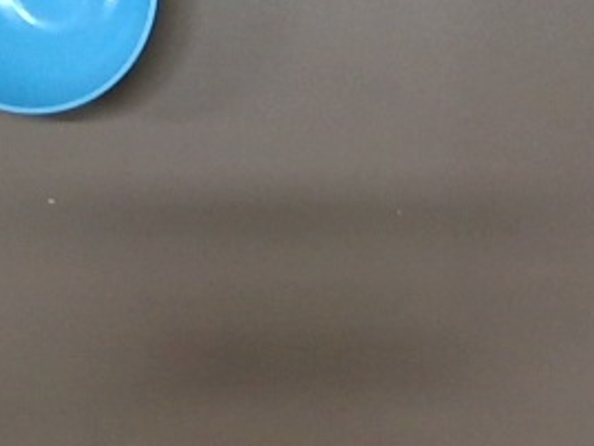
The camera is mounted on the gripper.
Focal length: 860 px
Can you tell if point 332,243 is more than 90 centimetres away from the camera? no
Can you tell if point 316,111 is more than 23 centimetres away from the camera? yes
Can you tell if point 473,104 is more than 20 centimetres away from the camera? yes
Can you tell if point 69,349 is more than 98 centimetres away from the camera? no
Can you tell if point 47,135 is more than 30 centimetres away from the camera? yes
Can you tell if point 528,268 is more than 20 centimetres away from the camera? yes
